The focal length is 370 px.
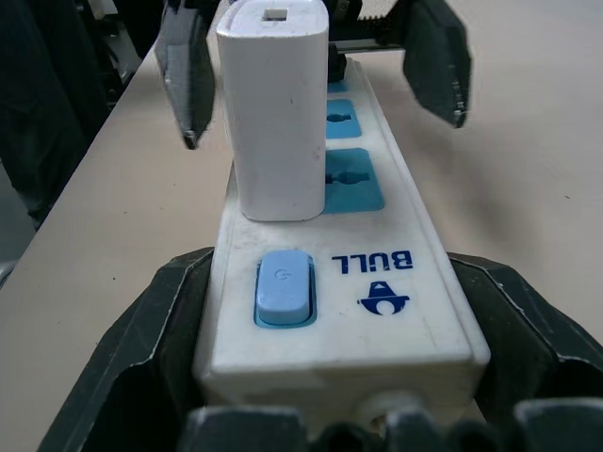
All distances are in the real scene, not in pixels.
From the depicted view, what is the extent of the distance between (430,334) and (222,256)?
46mm

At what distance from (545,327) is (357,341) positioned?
0.03 m

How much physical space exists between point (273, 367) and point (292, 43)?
6.0 cm

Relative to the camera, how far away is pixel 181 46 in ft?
0.34

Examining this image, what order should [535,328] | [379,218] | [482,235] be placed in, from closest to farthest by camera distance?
[535,328] → [379,218] → [482,235]

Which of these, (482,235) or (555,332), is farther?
(482,235)

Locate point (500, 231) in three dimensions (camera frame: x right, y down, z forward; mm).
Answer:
(79, 2, 143)

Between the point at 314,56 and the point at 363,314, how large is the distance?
0.171 feet

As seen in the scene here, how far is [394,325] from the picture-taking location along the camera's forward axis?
0.232ft

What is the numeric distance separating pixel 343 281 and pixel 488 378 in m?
0.03

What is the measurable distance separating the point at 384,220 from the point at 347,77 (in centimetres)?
9.2

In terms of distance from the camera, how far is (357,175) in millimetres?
106

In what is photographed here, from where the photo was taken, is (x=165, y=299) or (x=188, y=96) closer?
(x=165, y=299)

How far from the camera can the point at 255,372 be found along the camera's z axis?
0.216 feet

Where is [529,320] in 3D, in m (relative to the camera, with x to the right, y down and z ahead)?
(0.039, 0.016, 0.061)

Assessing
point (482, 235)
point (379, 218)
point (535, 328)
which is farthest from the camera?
point (482, 235)

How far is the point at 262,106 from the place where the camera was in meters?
0.08

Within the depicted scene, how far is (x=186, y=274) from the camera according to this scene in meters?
0.07

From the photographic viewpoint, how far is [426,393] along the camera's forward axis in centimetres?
6.9

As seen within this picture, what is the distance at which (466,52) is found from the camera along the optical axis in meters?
0.11

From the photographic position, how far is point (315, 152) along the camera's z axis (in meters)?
0.08

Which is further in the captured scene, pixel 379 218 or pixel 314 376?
pixel 379 218

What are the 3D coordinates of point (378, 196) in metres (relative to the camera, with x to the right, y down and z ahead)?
(0.022, -0.008, 0.098)
